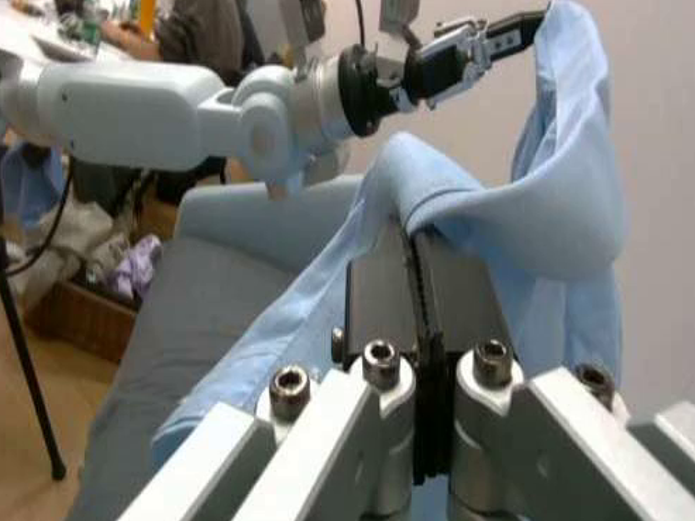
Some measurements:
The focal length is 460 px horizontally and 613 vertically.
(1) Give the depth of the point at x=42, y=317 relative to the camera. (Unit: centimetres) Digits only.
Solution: 162
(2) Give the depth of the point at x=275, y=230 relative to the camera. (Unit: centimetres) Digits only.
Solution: 168
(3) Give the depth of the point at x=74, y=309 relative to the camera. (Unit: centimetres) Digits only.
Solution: 160
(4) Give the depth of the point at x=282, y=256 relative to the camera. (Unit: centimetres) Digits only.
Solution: 170
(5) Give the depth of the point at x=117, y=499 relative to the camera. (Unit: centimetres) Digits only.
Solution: 78
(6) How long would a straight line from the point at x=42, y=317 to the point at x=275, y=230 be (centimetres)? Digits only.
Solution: 83
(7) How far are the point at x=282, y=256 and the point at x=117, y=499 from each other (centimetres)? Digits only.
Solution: 98
